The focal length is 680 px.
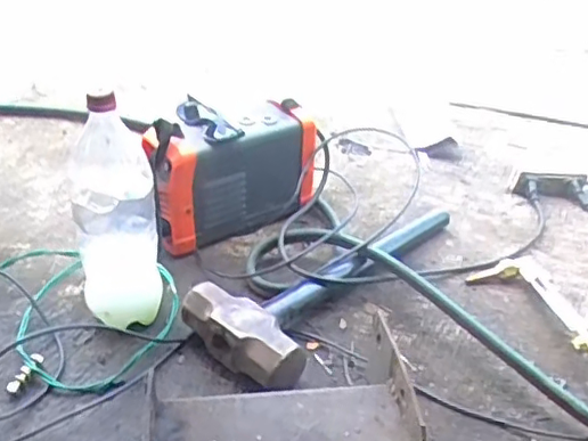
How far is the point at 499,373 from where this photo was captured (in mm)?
782

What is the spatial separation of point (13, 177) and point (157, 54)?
53.0cm

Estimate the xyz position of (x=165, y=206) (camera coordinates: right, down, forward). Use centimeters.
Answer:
(-17.0, -1.8, 90.3)

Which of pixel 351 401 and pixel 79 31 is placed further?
pixel 79 31

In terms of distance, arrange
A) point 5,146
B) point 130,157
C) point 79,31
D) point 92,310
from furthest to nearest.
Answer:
point 79,31, point 5,146, point 92,310, point 130,157

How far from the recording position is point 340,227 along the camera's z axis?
3.046 feet

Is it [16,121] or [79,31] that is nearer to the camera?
[16,121]

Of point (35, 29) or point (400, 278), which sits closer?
point (400, 278)

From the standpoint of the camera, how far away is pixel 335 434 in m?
0.60

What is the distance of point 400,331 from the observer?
2.749ft

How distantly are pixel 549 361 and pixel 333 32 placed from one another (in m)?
0.69

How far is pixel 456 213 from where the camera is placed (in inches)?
41.31

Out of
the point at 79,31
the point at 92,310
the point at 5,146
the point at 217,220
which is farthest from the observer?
the point at 79,31

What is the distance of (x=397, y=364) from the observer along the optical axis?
24.93 inches

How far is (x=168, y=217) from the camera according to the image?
0.91 meters

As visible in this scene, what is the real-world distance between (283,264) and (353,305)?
0.11m

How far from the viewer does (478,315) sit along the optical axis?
34.04 inches

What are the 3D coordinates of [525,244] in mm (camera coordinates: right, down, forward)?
(336, 35, 977)

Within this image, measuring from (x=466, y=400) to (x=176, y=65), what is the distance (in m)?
1.03

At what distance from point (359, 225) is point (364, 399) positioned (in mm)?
418

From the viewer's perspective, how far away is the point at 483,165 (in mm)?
1230

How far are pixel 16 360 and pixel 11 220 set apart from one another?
0.31 meters

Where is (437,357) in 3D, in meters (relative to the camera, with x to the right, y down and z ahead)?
(0.172, 0.164, 0.808)
